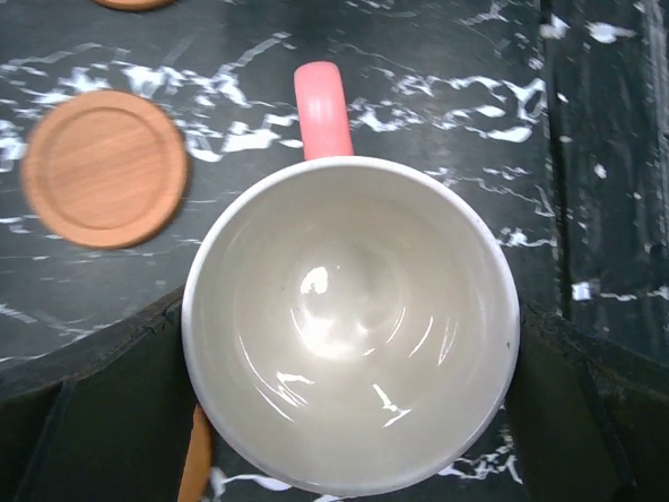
Which has the lower depth value, the pale pink cup or the ringed brown wooden coaster located at (104, 162)? Reply in plain English. Answer: The pale pink cup, it seems.
Can the hand, opened 62 mm, get around the ringed brown wooden coaster located at (104, 162)? (yes/no) Answer: no
Does the pale pink cup fit in 50 mm of space side to side? (yes/no) Answer: no
